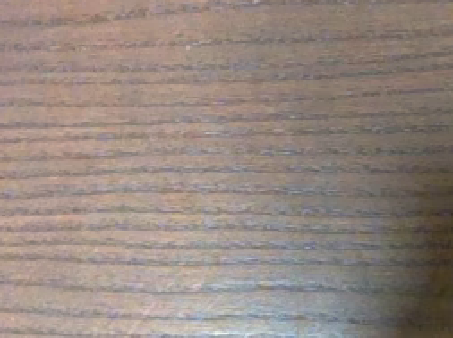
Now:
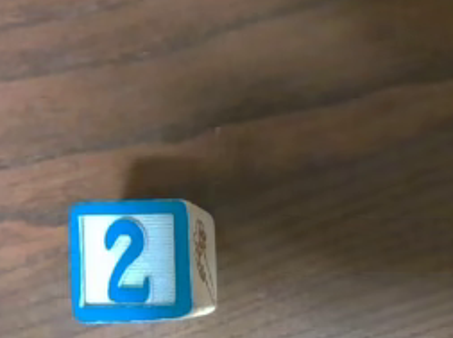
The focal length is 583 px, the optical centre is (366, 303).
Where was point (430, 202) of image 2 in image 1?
out of view
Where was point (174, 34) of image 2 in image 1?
out of view
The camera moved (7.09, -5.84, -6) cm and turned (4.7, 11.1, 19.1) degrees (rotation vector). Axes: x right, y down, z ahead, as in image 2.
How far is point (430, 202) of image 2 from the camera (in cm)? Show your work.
In image 1: out of view, so can't triangulate
Depth by eye ≈ 17.8 cm
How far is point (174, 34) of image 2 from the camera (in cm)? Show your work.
In image 1: out of view, so can't triangulate
Depth by eye ≈ 17.4 cm
